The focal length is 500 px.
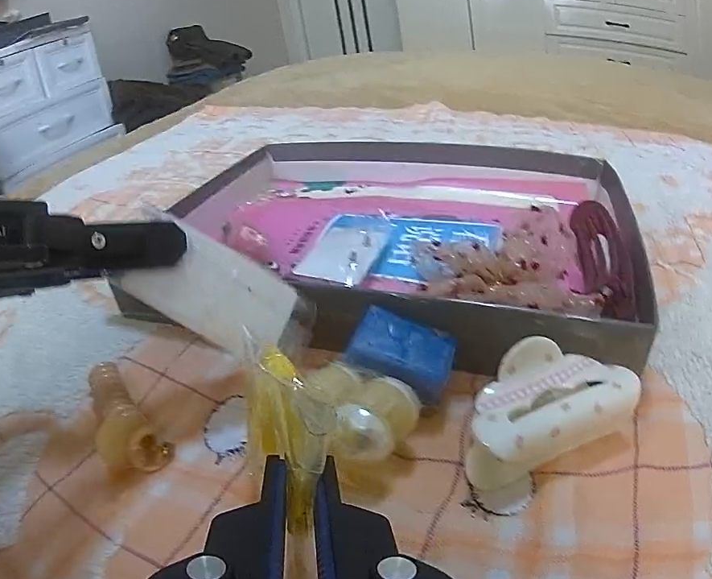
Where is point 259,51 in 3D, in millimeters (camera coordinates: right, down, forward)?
(-592, -1601, 2979)

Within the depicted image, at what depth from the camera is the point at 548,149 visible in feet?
1.538

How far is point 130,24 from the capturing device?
1972mm

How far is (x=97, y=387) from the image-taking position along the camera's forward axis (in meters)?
0.206

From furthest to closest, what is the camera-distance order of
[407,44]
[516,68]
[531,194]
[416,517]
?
[407,44], [516,68], [531,194], [416,517]

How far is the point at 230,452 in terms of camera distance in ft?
0.606

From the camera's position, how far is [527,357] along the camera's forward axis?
0.179 meters

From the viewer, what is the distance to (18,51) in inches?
45.88

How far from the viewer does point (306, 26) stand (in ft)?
10.345

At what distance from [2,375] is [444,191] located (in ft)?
1.137

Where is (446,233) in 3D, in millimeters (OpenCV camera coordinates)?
(61, -38, 328)

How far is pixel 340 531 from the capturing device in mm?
83

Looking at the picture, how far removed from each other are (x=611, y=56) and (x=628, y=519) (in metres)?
2.704

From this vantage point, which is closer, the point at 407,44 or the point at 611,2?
the point at 611,2

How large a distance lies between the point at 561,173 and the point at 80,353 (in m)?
0.365

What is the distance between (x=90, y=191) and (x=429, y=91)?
57.7 centimetres

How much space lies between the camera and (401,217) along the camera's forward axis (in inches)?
14.20

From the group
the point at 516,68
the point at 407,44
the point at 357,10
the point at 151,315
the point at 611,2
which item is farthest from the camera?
the point at 357,10

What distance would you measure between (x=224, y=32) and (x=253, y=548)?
121.72 inches

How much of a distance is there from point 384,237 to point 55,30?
5.359 ft

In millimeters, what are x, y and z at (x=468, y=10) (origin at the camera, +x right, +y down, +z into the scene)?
(634, -1502, 2303)

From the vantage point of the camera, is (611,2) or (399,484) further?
(611,2)

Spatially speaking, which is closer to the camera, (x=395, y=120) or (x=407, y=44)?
(x=395, y=120)
